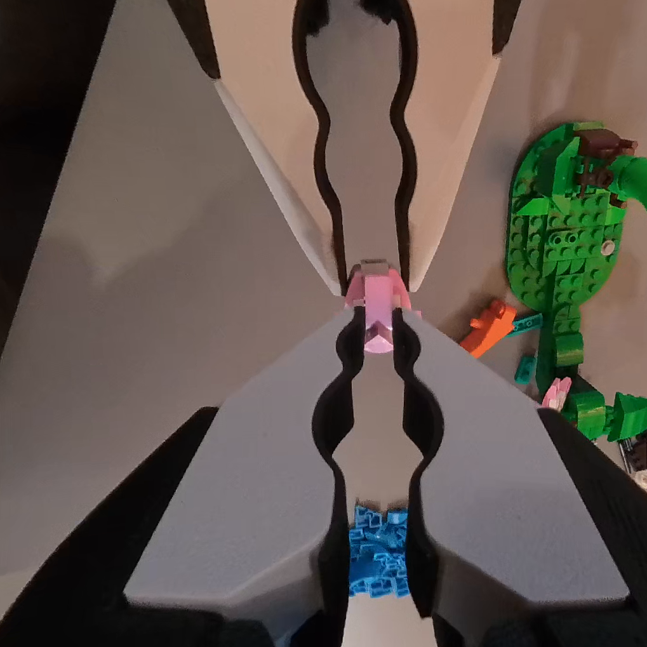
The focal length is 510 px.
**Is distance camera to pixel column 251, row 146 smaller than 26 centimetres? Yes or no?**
Yes.

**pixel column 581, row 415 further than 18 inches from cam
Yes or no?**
No.

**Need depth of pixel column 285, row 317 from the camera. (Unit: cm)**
Around 25.8 centimetres.

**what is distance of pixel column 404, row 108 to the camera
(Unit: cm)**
Around 12.7 centimetres.

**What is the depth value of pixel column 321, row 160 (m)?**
Around 0.139 metres.

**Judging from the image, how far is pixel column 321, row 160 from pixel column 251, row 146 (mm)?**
Around 18 millimetres.

